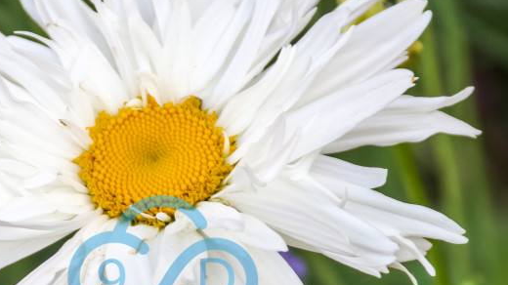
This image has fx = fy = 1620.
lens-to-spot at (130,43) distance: 23 cm
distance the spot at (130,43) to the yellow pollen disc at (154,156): 2 cm
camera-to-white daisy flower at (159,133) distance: 23 cm
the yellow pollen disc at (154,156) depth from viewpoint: 22 cm
